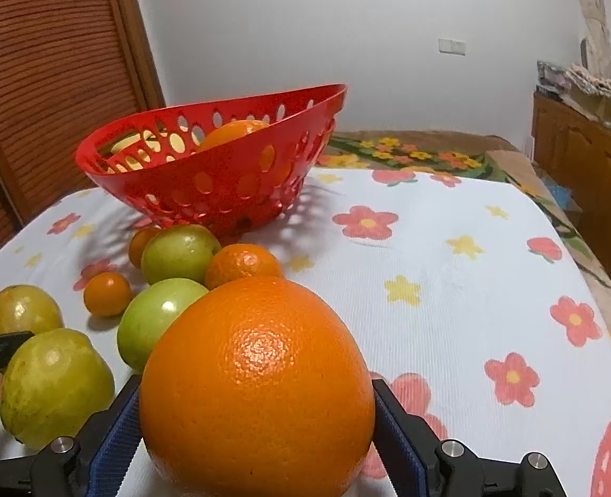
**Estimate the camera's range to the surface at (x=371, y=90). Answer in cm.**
Roughly 187.8 cm

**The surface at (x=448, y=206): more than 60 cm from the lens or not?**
No

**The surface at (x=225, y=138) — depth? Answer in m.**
Roughly 0.232 m

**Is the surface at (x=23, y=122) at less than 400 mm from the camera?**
No

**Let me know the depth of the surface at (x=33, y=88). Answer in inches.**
Roughly 24.2 in

